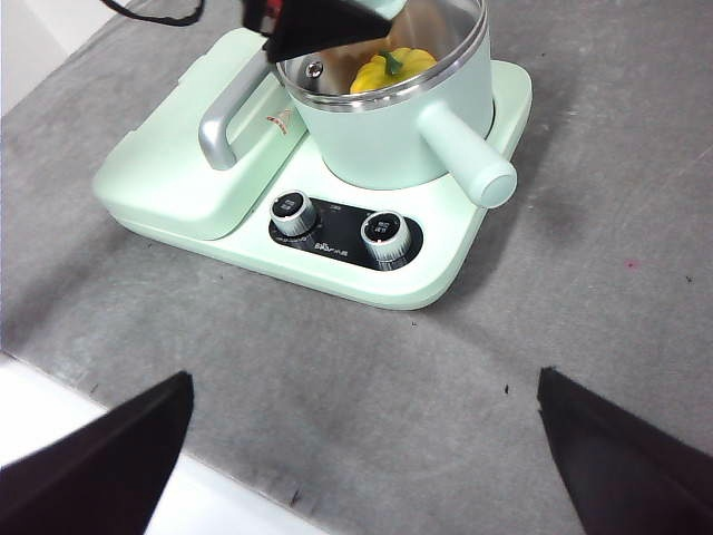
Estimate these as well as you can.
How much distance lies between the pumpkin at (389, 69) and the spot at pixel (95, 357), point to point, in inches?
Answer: Approximately 14 inches.
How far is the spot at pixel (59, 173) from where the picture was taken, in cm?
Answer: Somewhere near 65 centimeters.
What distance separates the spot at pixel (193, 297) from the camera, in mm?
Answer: Roughly 469 millimeters.
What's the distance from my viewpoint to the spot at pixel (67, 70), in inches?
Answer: 32 inches, roughly.
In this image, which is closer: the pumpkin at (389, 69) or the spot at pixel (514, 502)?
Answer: Pretty sure it's the spot at pixel (514, 502).
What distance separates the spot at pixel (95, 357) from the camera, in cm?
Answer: Estimated at 46 centimeters.
